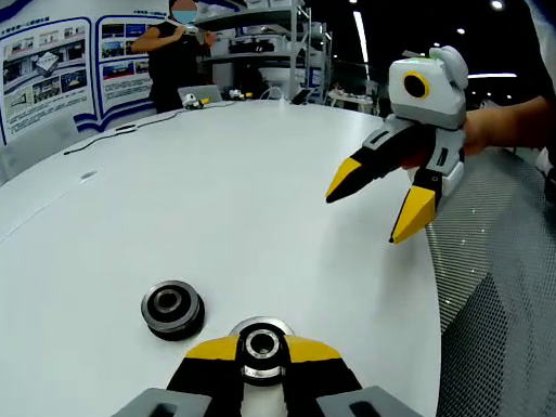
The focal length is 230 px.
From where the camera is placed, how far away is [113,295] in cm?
14.6

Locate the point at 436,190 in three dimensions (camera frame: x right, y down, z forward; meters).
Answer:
(0.124, -0.017, 0.149)

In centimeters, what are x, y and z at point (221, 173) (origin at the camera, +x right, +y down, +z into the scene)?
(-8.9, -5.7, 35.8)

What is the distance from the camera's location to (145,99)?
2014mm

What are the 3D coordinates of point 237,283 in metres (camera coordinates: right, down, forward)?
(-0.032, 0.060, 0.175)

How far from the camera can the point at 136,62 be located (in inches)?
66.46

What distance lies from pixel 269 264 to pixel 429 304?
155 mm

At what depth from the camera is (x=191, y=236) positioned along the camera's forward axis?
221 mm

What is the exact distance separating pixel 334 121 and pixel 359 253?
0.81 meters

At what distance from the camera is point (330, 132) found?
684 millimetres

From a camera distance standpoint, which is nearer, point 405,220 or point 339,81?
point 405,220

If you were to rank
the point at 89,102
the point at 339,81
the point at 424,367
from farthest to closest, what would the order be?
the point at 339,81, the point at 89,102, the point at 424,367

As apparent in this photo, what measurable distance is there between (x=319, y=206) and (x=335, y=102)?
17.963ft

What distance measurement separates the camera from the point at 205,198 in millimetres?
286

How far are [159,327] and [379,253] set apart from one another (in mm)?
208

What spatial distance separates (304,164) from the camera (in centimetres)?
41.4

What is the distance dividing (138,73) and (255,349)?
266.5cm

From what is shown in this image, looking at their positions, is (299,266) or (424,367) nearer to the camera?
(424,367)

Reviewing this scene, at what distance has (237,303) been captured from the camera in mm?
158

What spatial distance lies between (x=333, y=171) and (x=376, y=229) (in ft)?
0.54

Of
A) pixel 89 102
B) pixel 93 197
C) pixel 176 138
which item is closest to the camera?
pixel 93 197

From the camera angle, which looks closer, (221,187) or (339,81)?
(221,187)

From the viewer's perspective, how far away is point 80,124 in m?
1.40
